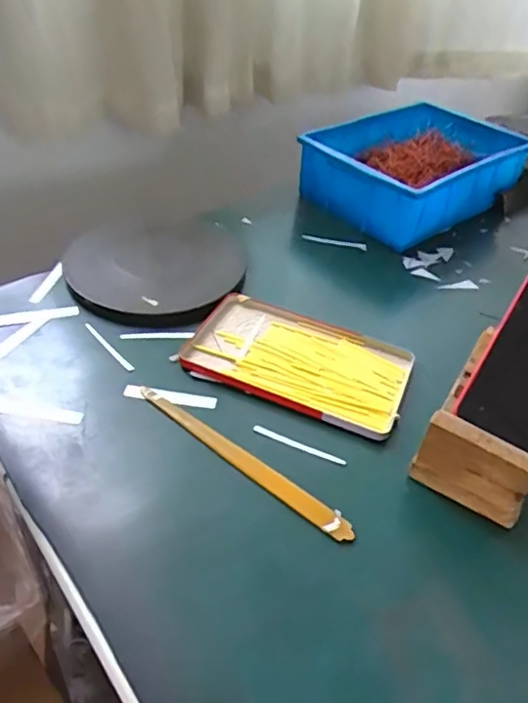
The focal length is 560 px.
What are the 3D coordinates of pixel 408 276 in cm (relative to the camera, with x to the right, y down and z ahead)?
(17.0, -8.8, 65.3)

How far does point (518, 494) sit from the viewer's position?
0.393 meters

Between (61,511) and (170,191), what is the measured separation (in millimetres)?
865

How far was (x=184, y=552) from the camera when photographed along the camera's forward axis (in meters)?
0.392

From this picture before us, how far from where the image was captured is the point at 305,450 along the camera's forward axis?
45.3 cm

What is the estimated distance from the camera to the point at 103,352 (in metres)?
0.508

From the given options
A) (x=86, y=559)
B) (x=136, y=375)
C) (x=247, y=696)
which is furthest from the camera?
(x=136, y=375)

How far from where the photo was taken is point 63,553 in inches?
14.96

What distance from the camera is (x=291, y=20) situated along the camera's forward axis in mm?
1043

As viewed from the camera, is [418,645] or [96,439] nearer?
[418,645]

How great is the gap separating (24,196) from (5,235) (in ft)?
0.370

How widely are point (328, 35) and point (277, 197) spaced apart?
1.916 ft

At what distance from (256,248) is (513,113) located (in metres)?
1.065

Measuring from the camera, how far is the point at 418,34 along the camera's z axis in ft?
3.929

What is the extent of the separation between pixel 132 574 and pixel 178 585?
0.105ft

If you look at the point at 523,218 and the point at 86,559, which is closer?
the point at 86,559

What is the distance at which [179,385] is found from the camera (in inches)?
19.36

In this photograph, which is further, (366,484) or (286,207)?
(286,207)

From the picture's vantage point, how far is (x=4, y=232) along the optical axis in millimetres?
963

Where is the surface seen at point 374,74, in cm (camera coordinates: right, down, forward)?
(24.2, -60.4, 120.9)

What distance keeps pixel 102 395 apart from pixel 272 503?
0.172 metres

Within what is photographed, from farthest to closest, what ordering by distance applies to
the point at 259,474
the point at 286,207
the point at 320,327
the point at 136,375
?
the point at 286,207 → the point at 320,327 → the point at 136,375 → the point at 259,474

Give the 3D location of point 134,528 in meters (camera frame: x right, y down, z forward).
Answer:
(-0.093, 0.127, 0.397)
